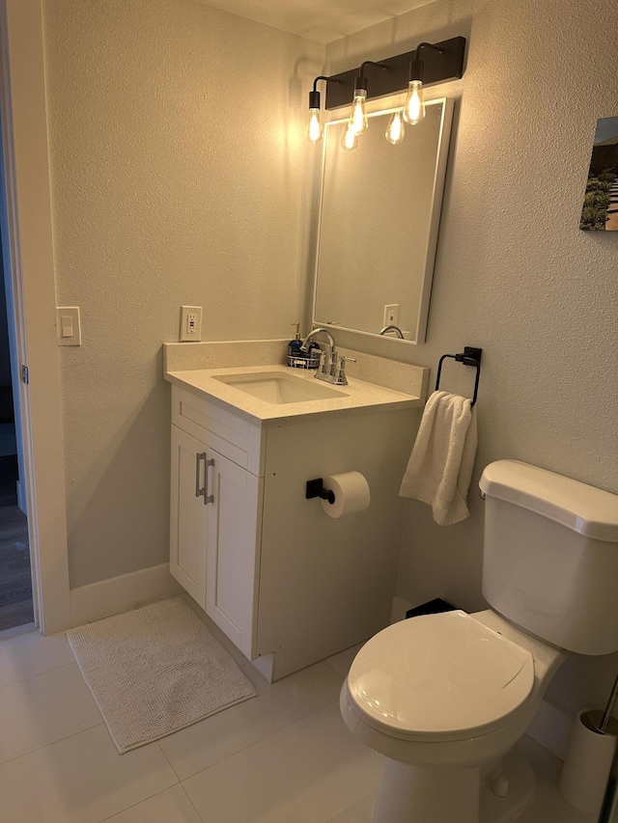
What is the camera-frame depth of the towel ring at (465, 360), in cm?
179.2
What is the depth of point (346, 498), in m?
1.78
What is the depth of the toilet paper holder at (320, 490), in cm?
179.8
